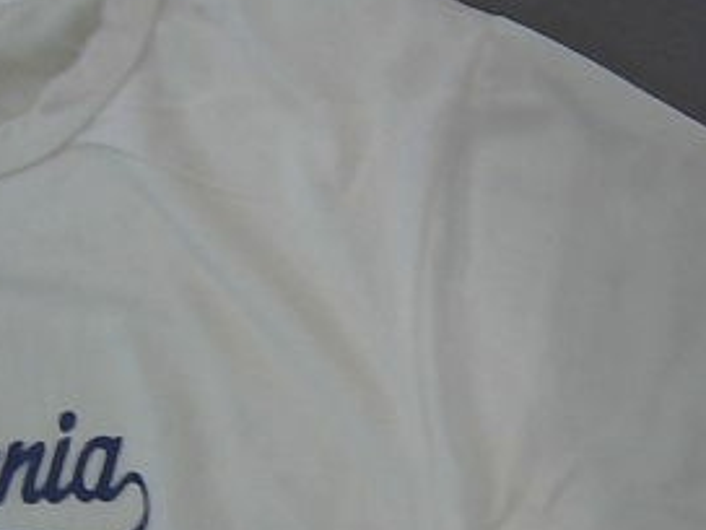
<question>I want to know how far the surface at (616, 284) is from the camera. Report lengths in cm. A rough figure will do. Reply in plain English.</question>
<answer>The distance from the camera to the surface at (616, 284) is 32 cm.</answer>
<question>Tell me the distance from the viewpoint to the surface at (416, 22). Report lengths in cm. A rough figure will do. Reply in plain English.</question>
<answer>The distance from the camera to the surface at (416, 22) is 36 cm.</answer>
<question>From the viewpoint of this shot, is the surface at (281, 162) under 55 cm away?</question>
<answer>yes</answer>
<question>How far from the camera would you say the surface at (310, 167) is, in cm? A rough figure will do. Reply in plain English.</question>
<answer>The surface at (310, 167) has a depth from the camera of 37 cm.</answer>
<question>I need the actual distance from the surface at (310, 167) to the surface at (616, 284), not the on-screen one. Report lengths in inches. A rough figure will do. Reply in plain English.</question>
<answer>The estimated distance from the surface at (616, 284) to the surface at (310, 167) is 4 in.</answer>
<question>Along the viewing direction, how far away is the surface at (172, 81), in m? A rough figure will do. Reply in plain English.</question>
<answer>The range from the camera to the surface at (172, 81) is 0.40 m.</answer>
